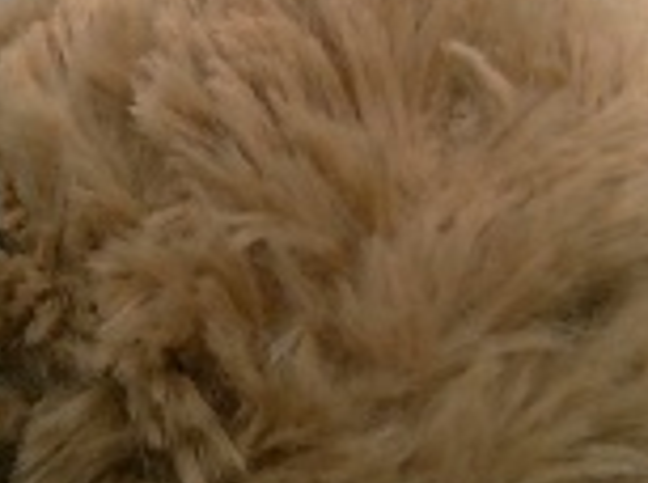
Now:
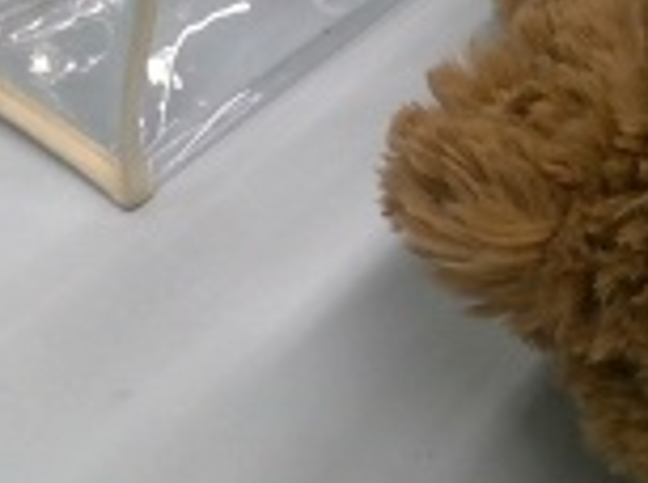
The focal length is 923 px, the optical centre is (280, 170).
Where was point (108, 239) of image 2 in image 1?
out of view
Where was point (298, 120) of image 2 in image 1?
out of view
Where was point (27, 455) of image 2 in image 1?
out of view
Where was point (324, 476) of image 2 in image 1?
out of view
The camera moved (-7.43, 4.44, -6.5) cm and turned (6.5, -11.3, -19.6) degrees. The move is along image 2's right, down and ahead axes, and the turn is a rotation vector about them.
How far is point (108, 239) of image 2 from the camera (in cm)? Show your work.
Same point in image 1: out of view, so can't triangulate
Depth by eye ~ 28.1 cm
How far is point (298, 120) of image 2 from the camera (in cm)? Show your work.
Same point in image 1: out of view, so can't triangulate
Depth by eye ~ 31.0 cm
